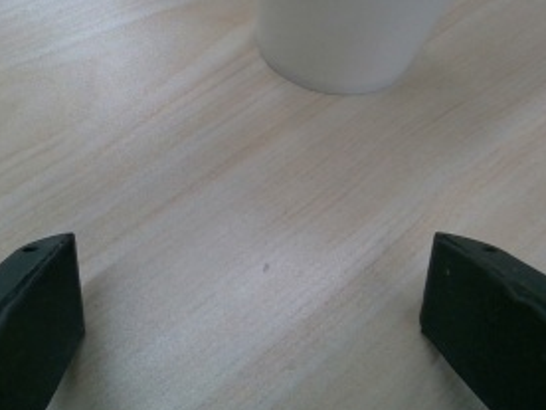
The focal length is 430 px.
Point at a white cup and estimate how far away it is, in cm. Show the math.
Position in the image: (349, 38)
Edge pixels: (258, 43), (422, 43)
Size in the image = 422 - 258 = 164 px
Physical size ≈ 5.2 cm
Depth = focal length * physical size / size in the image = 430 * 5.2 / 164 = 13.6 cm
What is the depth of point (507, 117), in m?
0.136
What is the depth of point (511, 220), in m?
0.118
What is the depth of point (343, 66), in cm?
13.7
